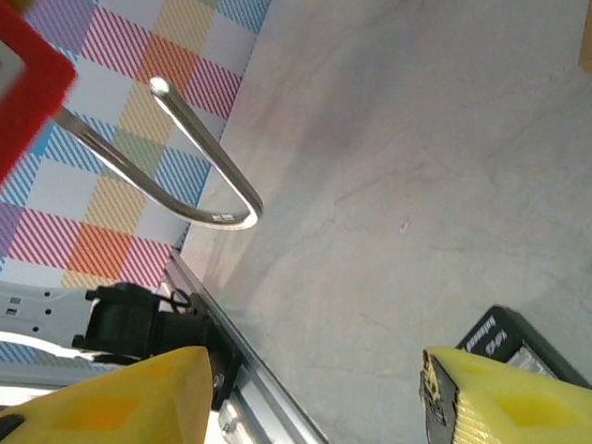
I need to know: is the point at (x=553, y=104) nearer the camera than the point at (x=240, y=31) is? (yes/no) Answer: Yes.
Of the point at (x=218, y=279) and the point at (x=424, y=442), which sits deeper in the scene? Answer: The point at (x=218, y=279).
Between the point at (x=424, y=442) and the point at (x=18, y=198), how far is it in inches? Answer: Roughly 27.6 inches.
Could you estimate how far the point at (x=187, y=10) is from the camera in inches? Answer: Roughly 28.9 inches.
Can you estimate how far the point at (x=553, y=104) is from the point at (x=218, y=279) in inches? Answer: Roughly 17.5 inches.
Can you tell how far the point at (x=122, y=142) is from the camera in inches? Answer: Roughly 28.9 inches.
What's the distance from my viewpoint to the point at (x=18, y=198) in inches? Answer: Roughly 26.9 inches.
